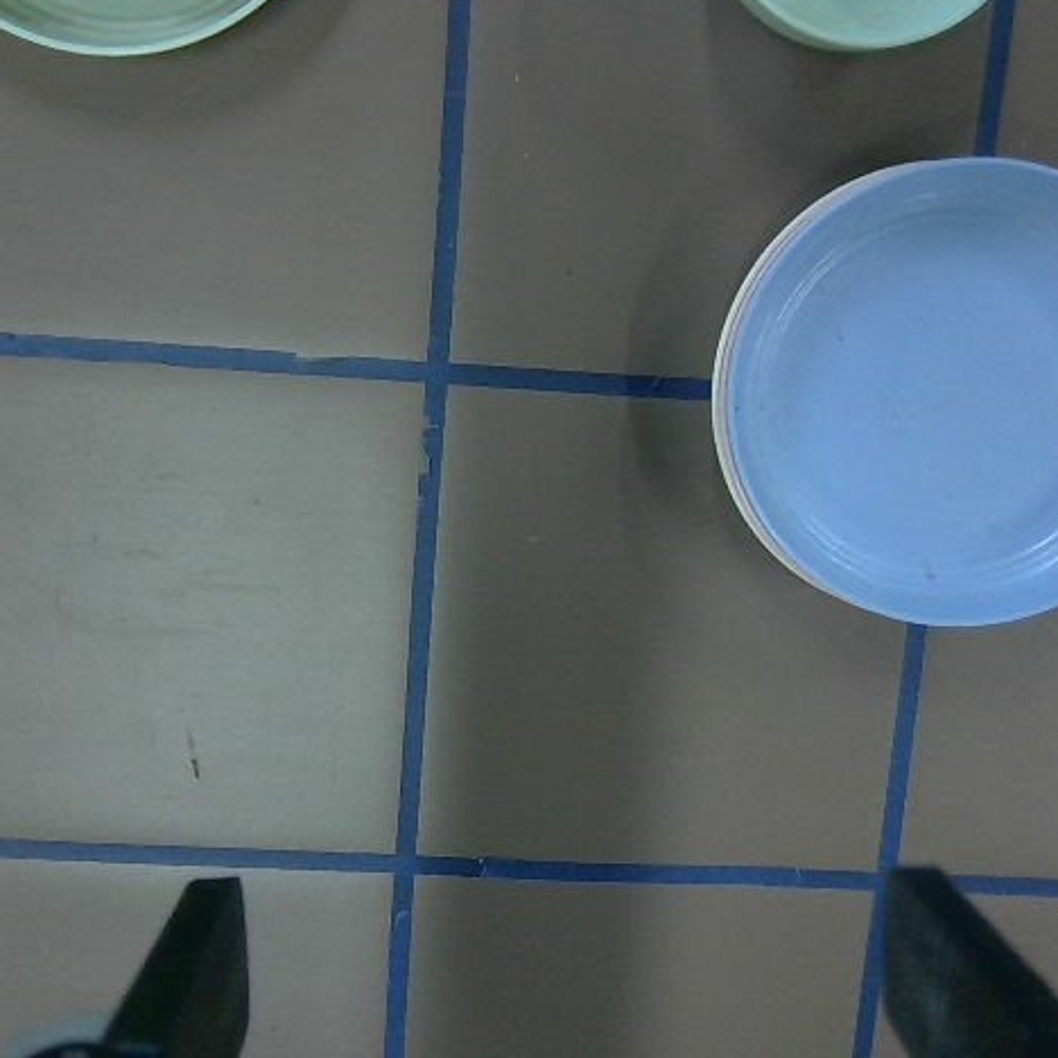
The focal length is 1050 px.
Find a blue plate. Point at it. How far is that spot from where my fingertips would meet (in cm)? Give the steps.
Where the fingertips would meet: pixel (557, 895), depth ~ 16.0 cm
Blue plate: pixel (959, 358), depth ~ 48.3 cm
Forward = object depth - fingertip depth = 48.3 - 16.0 = 32.3 cm
Right of the fingertips ~ 21.0 cm
Down from the fingertips ~ -13.2 cm
Straight-line distance = sqrt(forward**2 + right**2 + down**2) = sqrt(32.3**2 + 21.0**2 + (-13.2)**2) = 40.7 cm
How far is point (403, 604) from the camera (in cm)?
49.3
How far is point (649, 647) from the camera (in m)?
0.503
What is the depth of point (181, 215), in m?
0.461
